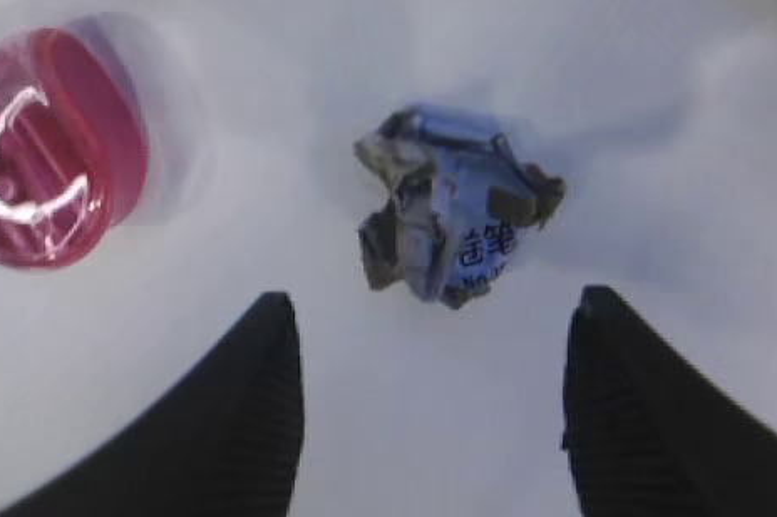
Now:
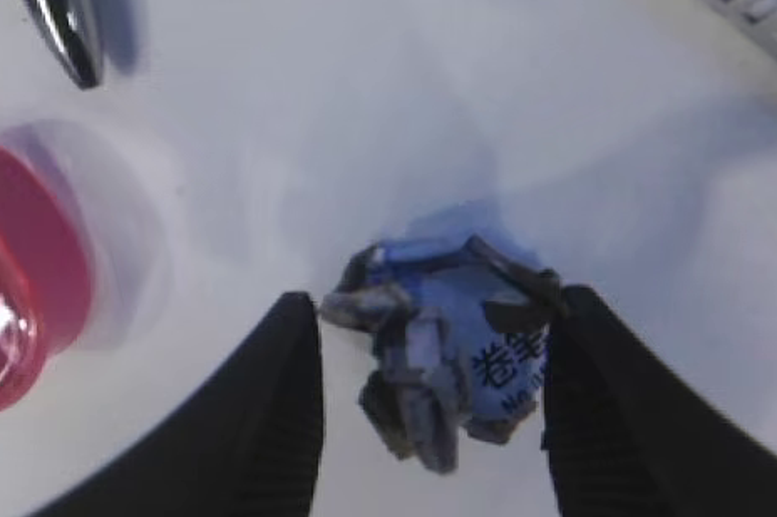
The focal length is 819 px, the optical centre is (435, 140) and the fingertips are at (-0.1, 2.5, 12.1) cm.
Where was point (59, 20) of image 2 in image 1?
out of view
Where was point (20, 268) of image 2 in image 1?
[93, 135]
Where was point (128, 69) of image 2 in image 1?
out of view
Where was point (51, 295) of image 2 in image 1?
[116, 166]
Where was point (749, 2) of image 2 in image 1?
out of view
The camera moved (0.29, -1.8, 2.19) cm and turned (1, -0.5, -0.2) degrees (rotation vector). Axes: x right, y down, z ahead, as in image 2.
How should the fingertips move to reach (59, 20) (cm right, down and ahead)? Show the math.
In image 1: out of view, so can't triangulate
Estimated depth ≈ 12.1 cm
Right of the camera = (x - centre x) · depth / focal length = (59 - 435) · 12.1 / 819 = -5.6 cm
Down from the camera = (y - centre y) · depth / focal length = (20 - 140) · 12.1 / 819 = -1.8 cm
From the fingertips = (right, down, depth) - fingertips = (-5.6, -1.8, 12.1) - (-0.1, 2.5, 12.1) = (-5.5, -4.3, 0.0) cm
Between the fingers? no
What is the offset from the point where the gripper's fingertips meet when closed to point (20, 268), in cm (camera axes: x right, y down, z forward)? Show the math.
In image 1: (93, 135)
Lens distortion: small
With the camera's turn undone = (93, 135) rotated by (-1, 0.5, 0.2) degrees = (101, 148)
Disparity in y = 148 - 268 = -120 px
Pixels from centre = 148 - 140 = 8 px
Depth = (focal length · move down - pixels from centre · move ahead) / disparity = (819 · (-1.8) - 8 · 2.19) / (-120) = (-1474.2 - 17.52) / (-120) = -1491.72 / (-120) = 12.4 cm
Right of the camera = (x - centre x) · depth / focal length = (20 - 435) · 12.4 / 819 = -6.3 cm
Down from the camera = (y - centre y) · depth / focal length = (268 - 140) · 12.4 / 819 = 1.9 cm
From the fingertips = (right, down, depth) - fingertips = (-6.3, 1.9, 12.4) - (-0.1, 2.5, 12.1) = (-6.2, -0.6, 0.3) cm
Between the fingers? no
